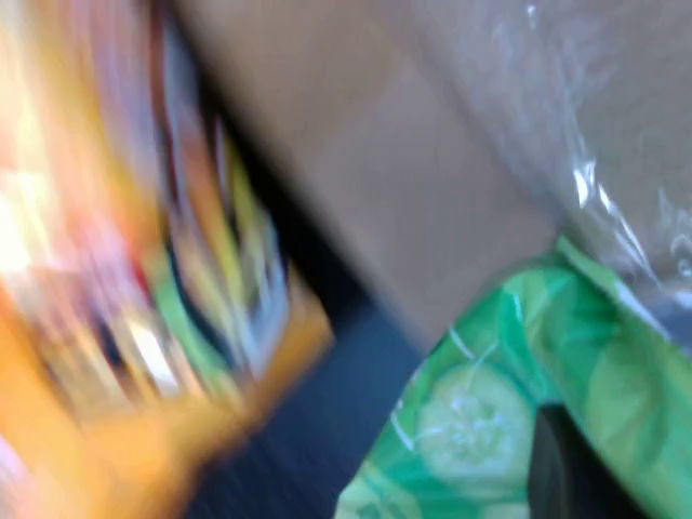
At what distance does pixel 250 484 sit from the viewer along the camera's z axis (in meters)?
0.302

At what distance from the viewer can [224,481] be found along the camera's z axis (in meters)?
0.295

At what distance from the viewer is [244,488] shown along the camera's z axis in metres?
0.300

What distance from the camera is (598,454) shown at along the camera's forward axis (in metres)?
0.095

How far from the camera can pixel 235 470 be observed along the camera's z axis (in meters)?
0.298

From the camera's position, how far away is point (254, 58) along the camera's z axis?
0.835 ft

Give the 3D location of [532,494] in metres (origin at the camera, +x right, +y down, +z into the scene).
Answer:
(0.034, 0.040, 0.120)

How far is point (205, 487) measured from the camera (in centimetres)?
29.1

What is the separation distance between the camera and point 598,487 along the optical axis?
87 mm

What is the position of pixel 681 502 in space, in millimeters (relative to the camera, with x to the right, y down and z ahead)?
(50, 34, 99)
